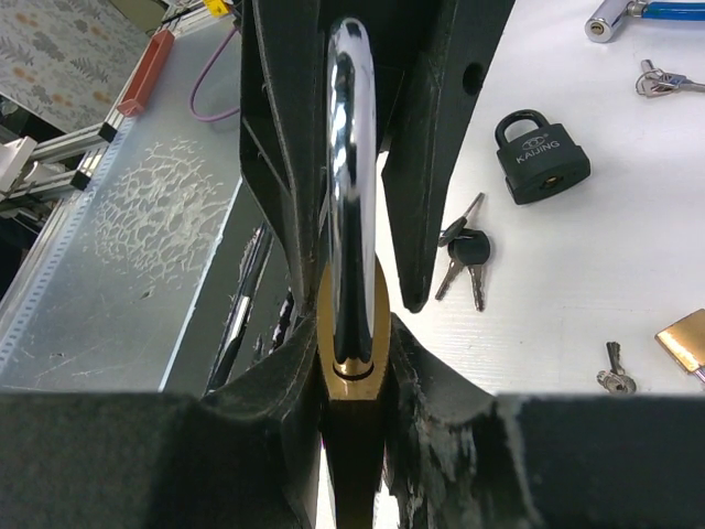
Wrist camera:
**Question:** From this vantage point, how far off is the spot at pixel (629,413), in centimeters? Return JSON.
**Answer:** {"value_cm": 3.3}

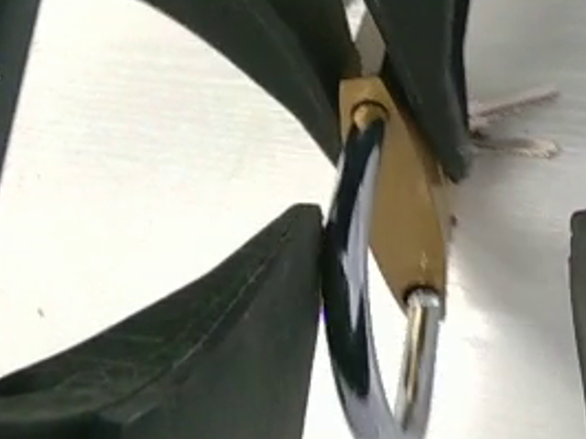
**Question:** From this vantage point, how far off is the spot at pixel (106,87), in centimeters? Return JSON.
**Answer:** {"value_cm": 28.7}

